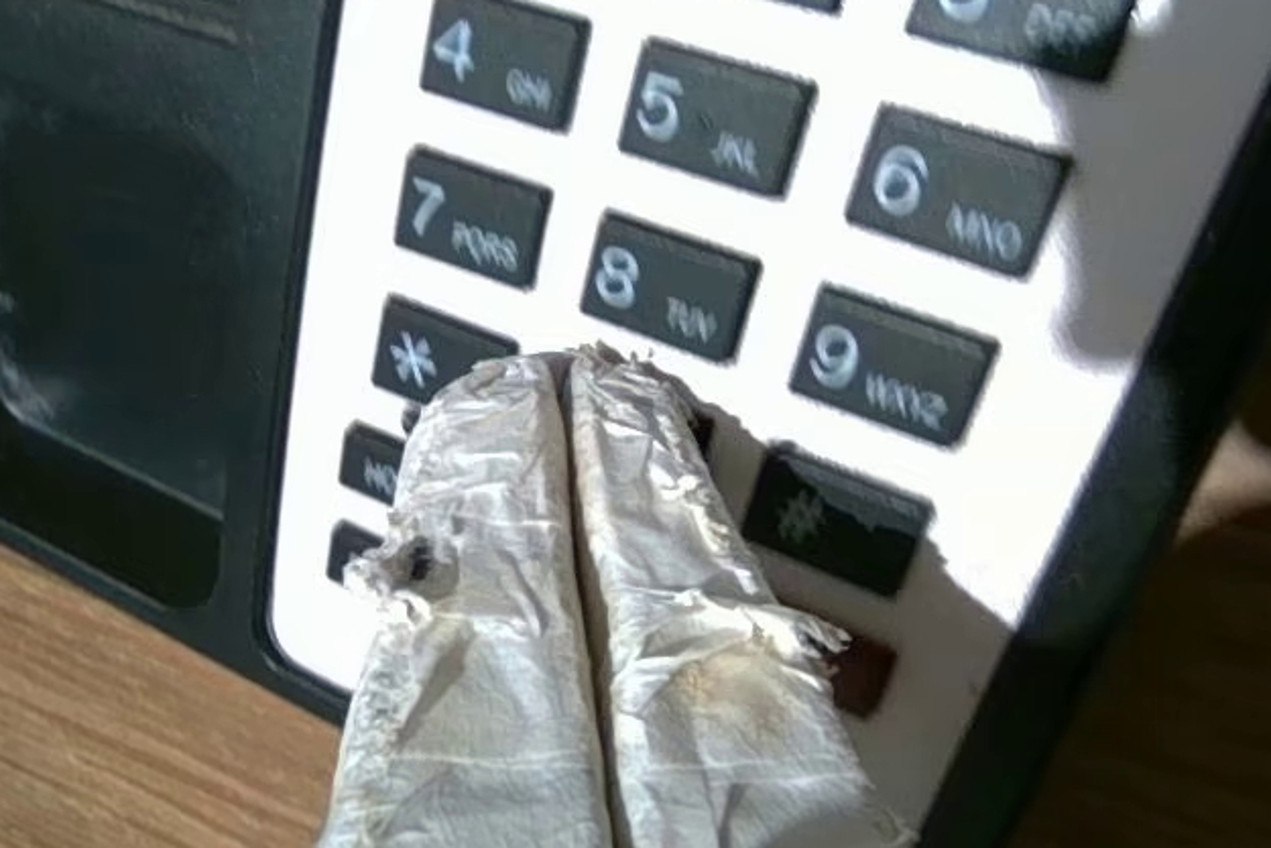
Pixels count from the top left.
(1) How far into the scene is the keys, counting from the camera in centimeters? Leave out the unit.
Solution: 10.3
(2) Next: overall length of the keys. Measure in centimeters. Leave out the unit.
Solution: 1.4
